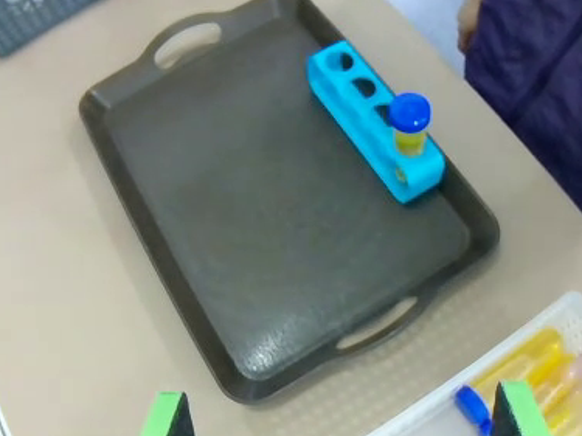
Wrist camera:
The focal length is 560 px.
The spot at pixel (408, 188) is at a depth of 496 mm.
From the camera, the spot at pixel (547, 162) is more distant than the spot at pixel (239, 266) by 87 mm.
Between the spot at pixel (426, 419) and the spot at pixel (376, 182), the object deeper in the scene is the spot at pixel (376, 182).
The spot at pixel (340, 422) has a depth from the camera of 460 mm.
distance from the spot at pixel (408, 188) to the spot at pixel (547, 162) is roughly 226 mm
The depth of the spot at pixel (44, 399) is 495 mm.
